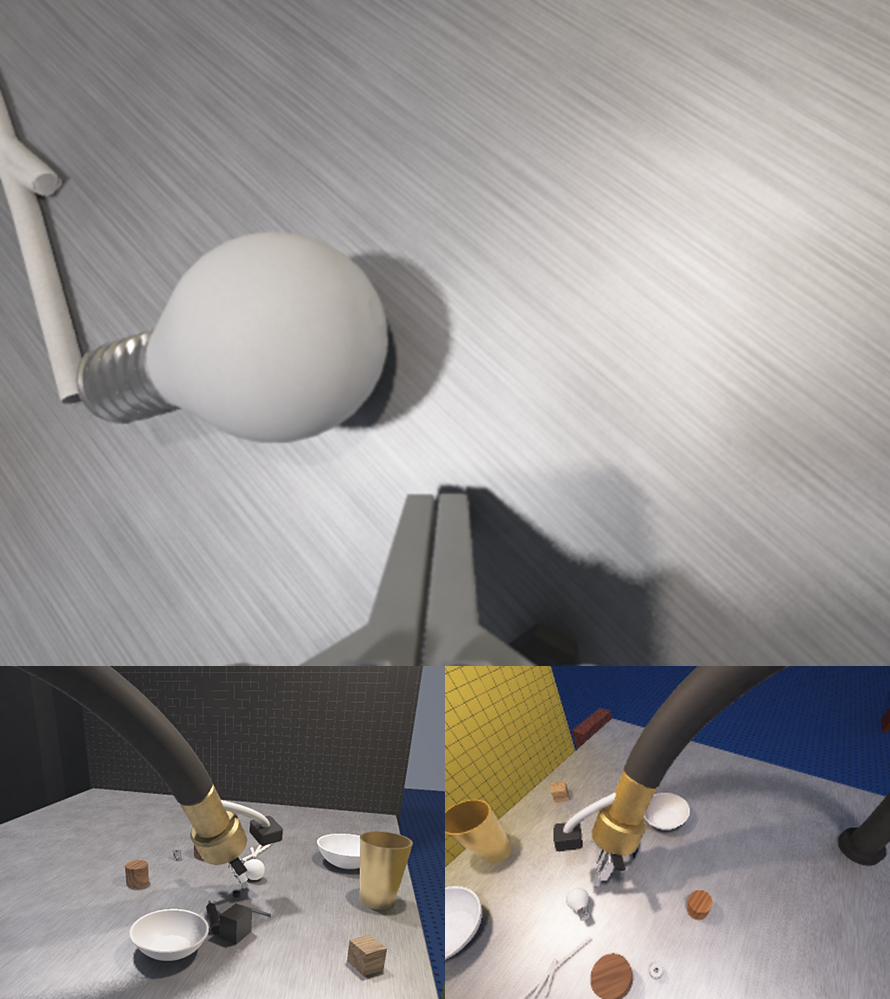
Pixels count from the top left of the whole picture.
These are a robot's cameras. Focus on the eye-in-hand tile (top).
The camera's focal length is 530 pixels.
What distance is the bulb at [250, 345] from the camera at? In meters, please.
Around 0.081 meters

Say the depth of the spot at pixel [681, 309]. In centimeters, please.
Around 9.8 centimeters

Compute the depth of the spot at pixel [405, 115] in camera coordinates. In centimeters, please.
Around 12.2 centimeters

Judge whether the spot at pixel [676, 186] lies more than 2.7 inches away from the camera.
Yep

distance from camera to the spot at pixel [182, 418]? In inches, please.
Around 5.1 inches

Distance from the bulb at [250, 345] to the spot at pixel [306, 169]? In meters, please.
Around 0.062 meters

